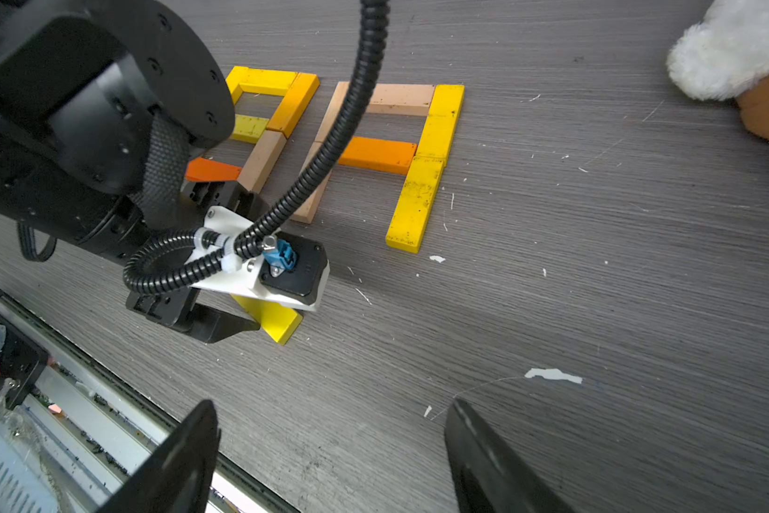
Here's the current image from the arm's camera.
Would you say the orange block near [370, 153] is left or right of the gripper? Right
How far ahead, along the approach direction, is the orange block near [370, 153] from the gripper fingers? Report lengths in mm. ~261 millimeters
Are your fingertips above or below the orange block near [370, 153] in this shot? Below
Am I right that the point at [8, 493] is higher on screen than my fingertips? No
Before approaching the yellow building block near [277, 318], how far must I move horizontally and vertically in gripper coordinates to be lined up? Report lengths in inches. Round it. 2 inches left, then 4 inches down
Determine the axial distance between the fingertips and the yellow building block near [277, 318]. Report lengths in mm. ~155 millimeters
